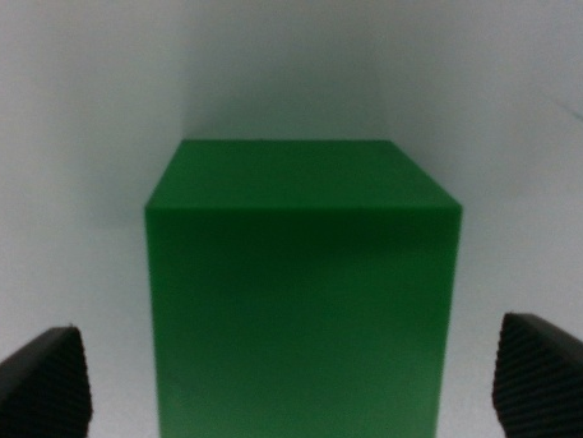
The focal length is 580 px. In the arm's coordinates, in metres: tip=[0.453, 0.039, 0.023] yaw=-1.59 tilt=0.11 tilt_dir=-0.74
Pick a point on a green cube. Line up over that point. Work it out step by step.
Green cube: pixel (304, 319)
Spot straight below the gripper: (294, 368)
Offset right in the picture ≈ 0.002 m
Offset up in the picture ≈ 0.012 m
Picture right, in the arm's axes = (cos(yaw), sin(yaw)) = (cos(-1.59), sin(-1.59)) = (-0.019, -1.000)
Picture up, in the arm's axes = (-sin(yaw), cos(yaw)) = (1.000, -0.019)
Move = offset right × picture right + offset up × picture up = 0.002 × (-0.019, -1.000) + 0.012 × (1.000, -0.019) = (0.012, -0.002) m
Goal = tip + move = (0.453, 0.039) + (0.012, -0.002) = (0.465, 0.037) m
Length of the move = √(0.012² + (-0.002)²) = 0.012 m
Already lined up (within 0.02 m)? 0.012 < 0.02, so yes
